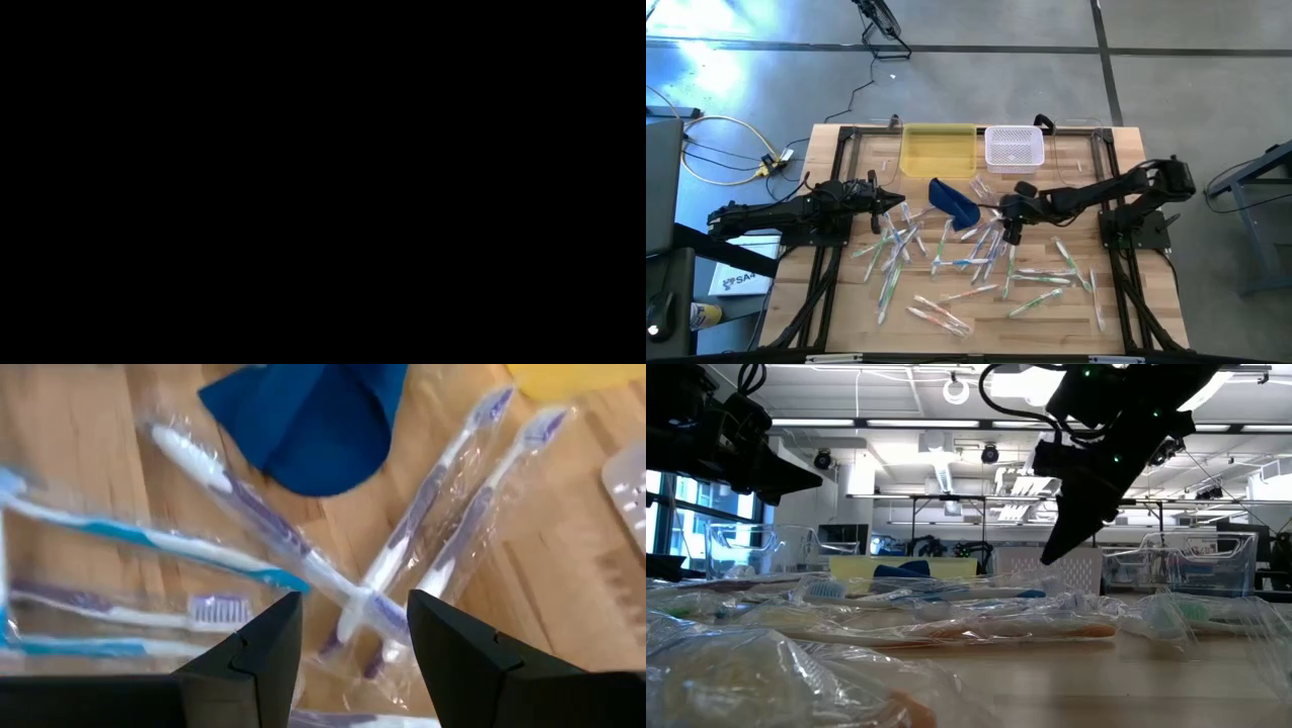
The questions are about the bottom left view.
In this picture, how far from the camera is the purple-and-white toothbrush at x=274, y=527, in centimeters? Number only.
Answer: 16.8
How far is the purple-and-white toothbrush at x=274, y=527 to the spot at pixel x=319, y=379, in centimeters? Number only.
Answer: 8.5
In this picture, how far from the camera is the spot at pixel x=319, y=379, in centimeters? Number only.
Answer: 17.8
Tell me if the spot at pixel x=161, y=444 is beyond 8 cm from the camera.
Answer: Yes.
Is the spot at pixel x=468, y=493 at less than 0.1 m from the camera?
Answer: No.
